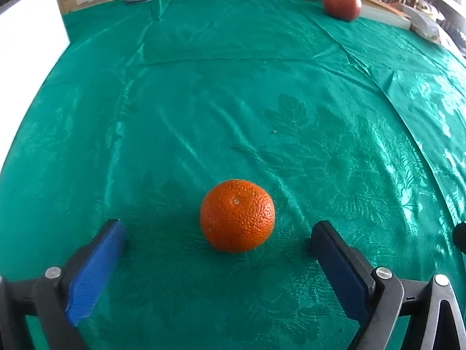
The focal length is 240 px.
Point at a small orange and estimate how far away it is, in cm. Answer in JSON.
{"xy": [237, 215], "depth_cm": 9.4}
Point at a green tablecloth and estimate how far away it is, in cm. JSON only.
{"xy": [258, 102], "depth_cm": 17.1}
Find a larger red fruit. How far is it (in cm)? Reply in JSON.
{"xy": [342, 4], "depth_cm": 27.8}
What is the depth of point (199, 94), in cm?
17.6
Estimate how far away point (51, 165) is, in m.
0.137
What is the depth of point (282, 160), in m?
0.141
